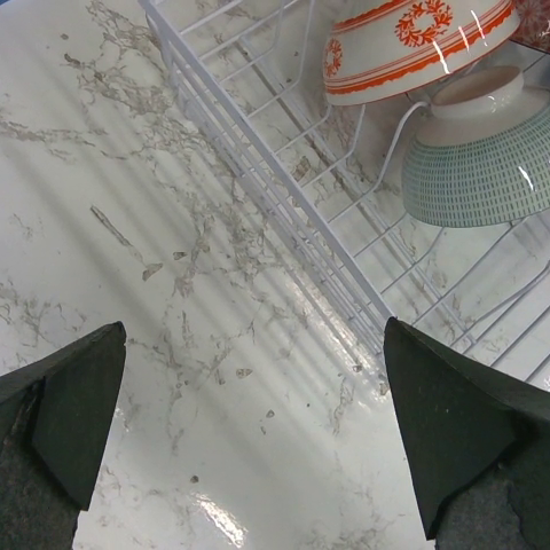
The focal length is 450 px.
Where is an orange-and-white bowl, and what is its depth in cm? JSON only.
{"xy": [401, 47], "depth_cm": 22.8}
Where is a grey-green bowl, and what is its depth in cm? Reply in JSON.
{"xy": [499, 155], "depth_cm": 23.1}
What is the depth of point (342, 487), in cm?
30.9
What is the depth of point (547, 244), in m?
0.367
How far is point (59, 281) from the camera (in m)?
0.285
